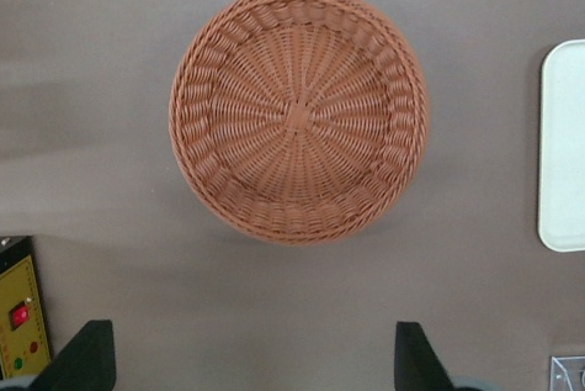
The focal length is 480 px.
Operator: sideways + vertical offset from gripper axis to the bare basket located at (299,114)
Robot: Right 0.022 meters, then up 0.056 meters
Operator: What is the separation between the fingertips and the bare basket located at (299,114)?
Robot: About 0.437 meters
